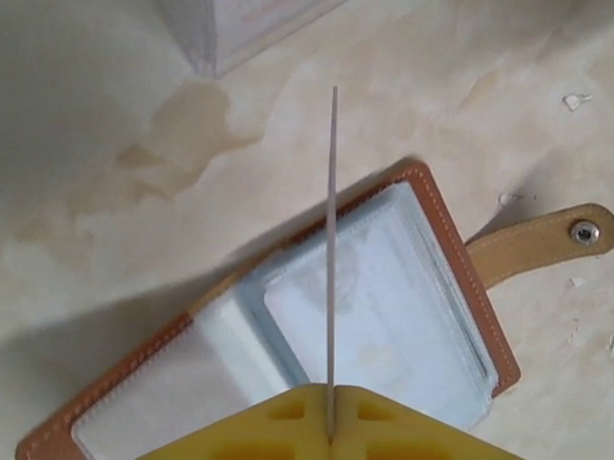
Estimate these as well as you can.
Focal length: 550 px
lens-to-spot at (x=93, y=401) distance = 16.0 cm.
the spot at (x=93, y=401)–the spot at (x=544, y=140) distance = 19.1 cm.
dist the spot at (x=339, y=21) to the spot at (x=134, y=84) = 7.2 cm.
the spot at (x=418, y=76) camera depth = 19.7 cm.
